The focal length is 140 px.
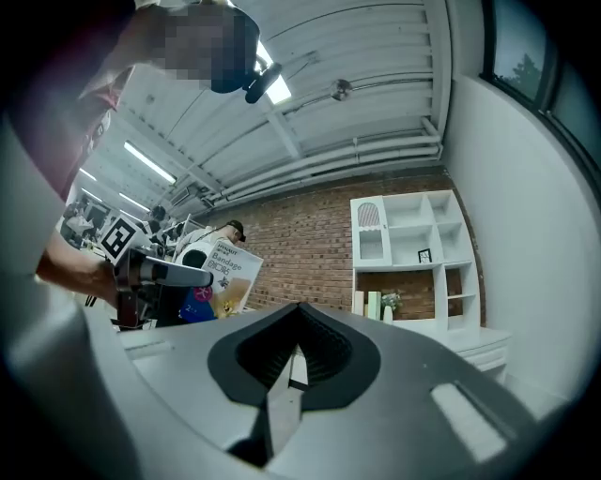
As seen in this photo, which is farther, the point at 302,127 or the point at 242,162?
the point at 242,162

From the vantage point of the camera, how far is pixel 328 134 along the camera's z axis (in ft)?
5.224

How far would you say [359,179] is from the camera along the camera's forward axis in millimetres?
1717

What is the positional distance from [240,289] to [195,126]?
2.521 metres

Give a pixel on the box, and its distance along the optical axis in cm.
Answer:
[229,277], 21.8 cm

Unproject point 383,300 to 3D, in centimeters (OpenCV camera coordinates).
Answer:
(67.3, 52.2, 101.9)

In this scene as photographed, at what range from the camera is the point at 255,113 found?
1.378 meters

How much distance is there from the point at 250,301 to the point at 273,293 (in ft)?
1.304

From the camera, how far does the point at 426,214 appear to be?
101.1cm

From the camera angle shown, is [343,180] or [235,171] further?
[235,171]

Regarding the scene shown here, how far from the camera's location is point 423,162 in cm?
135.2

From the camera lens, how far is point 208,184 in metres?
2.442

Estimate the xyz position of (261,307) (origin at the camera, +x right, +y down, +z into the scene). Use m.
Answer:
(-0.497, 0.881, 1.625)

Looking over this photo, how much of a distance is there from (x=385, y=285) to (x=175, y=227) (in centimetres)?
360.6

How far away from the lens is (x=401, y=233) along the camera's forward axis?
44.06 inches

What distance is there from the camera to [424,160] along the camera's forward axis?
1.331 metres

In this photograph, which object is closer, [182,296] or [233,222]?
[182,296]

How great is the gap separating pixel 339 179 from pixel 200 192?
9.958ft
